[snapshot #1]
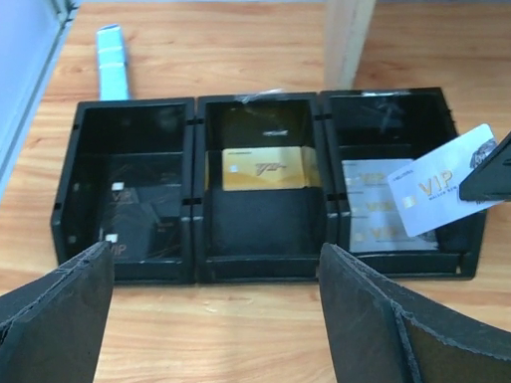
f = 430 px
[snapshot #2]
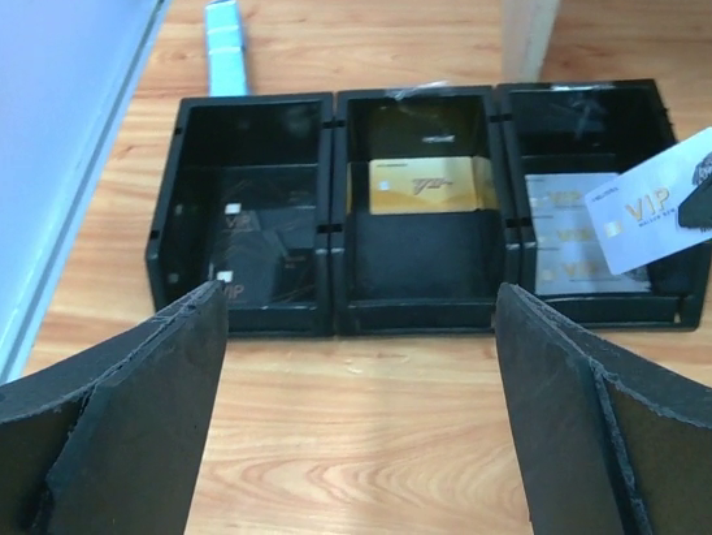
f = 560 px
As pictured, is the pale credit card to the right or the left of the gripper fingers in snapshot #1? right
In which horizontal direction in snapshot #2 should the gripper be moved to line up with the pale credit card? right
